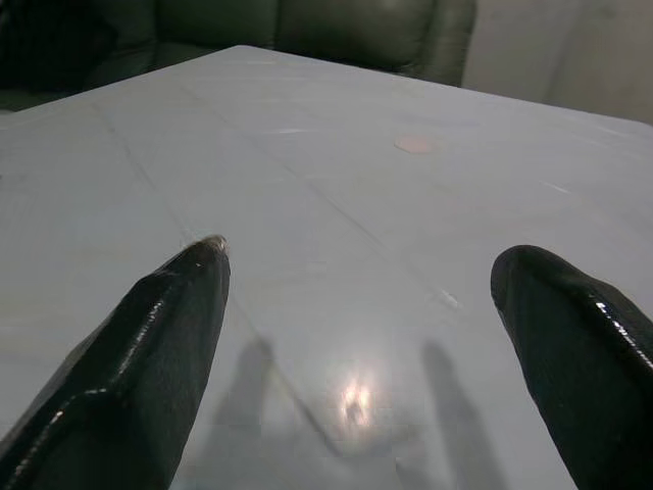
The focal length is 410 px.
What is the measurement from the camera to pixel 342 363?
181 millimetres

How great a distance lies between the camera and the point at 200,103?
19.33 inches

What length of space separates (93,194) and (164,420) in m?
0.260

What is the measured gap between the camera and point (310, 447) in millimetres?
148

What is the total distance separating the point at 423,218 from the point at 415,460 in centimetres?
18.8

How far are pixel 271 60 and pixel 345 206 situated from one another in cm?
57.1

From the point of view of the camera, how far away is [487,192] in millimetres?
362

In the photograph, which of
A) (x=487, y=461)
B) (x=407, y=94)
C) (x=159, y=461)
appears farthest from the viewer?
(x=407, y=94)

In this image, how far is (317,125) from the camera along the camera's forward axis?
0.469 meters

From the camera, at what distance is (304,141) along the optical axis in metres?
0.418

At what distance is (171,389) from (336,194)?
10.43 inches

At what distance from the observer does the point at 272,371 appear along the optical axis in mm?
175

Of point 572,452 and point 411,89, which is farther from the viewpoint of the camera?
point 411,89

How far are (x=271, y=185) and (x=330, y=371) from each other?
0.599 ft

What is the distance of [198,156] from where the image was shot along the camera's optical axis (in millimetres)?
356

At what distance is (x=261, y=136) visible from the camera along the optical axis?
1.375ft

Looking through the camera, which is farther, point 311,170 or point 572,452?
point 311,170

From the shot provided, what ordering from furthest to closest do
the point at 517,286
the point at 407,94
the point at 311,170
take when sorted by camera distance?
the point at 407,94 > the point at 311,170 > the point at 517,286

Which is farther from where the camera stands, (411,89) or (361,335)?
(411,89)

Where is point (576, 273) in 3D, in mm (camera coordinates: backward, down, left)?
(-79, 6, -49)

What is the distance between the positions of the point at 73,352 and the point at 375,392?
13.2cm

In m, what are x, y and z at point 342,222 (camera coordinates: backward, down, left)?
(-0.287, -0.013, -0.013)

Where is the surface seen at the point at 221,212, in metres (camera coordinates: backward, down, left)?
(-0.281, -0.019, 0.068)
